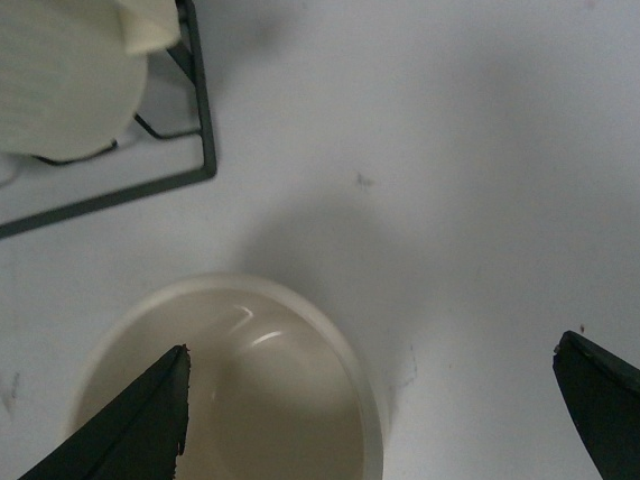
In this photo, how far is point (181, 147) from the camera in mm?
251

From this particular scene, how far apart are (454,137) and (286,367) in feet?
0.459

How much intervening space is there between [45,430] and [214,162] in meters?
0.166

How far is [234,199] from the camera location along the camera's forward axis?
241 millimetres

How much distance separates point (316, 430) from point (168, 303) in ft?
0.313

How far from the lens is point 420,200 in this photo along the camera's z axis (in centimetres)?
21.9

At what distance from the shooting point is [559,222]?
202 millimetres

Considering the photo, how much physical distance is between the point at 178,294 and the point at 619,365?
0.394 feet

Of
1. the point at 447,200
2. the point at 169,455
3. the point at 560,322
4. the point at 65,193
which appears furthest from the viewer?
the point at 65,193

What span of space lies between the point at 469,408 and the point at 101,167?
9.15 inches

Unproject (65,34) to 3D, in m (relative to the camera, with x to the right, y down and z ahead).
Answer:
(-0.082, -0.066, 0.142)

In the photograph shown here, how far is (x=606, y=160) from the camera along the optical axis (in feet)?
0.677

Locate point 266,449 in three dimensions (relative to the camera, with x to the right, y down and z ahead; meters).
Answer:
(-0.024, 0.095, 0.200)

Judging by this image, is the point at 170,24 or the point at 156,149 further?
the point at 156,149

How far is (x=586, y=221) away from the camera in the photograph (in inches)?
7.89

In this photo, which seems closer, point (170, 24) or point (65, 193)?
point (170, 24)

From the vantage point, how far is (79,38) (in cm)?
14.9

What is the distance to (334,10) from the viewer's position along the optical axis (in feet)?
0.865

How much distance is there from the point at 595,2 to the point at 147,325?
264mm

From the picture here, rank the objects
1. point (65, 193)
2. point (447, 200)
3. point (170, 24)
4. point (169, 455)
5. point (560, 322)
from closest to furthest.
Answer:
point (169, 455)
point (170, 24)
point (560, 322)
point (447, 200)
point (65, 193)

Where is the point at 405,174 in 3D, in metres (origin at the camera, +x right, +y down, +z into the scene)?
(0.042, -0.033, 0.224)

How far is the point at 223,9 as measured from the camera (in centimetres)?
28.3

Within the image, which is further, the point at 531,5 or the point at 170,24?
the point at 531,5
